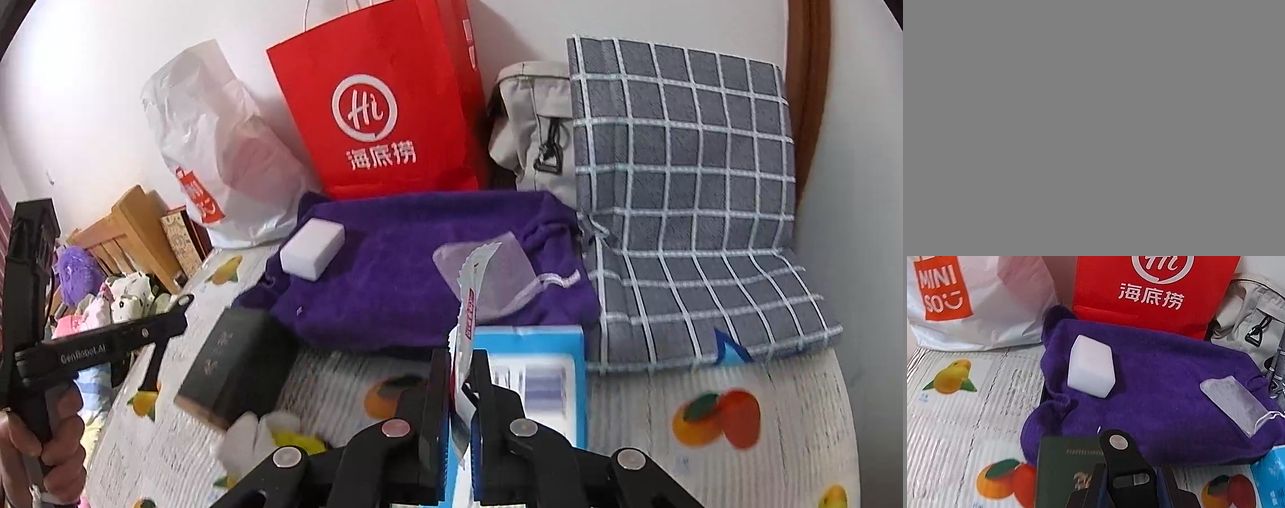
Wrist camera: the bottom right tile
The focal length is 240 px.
Could you tell me whether the white sponge block near <1091, 370> would fit into a gap 7.5 centimetres wide? Answer: Yes.
